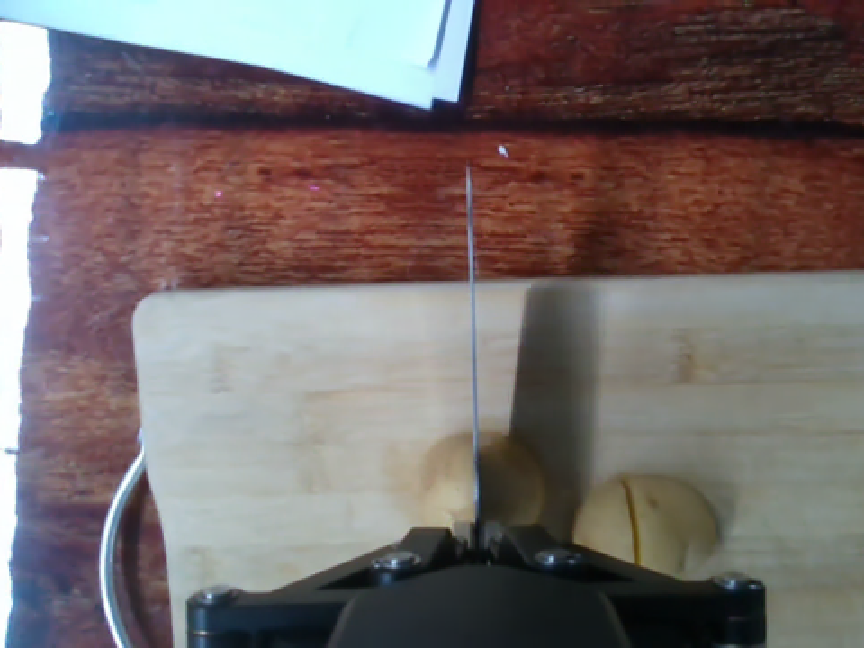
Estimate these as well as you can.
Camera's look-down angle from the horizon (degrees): 80
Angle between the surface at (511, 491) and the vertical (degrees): 40
